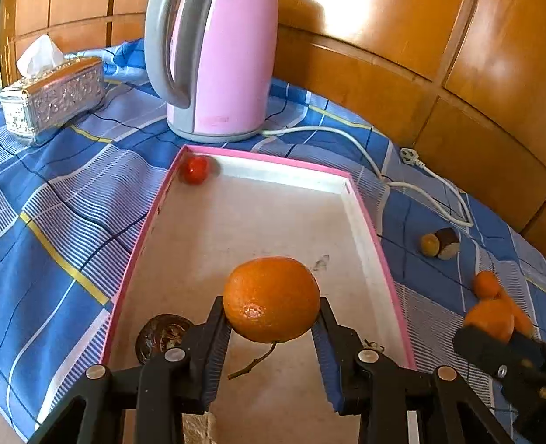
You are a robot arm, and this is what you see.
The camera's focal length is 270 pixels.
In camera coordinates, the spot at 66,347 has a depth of twelve centimetres.
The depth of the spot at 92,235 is nineteen centimetres.
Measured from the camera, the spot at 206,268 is twenty centimetres away.
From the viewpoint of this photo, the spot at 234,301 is ten centimetres away.
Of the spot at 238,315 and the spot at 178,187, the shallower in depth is the spot at 238,315.
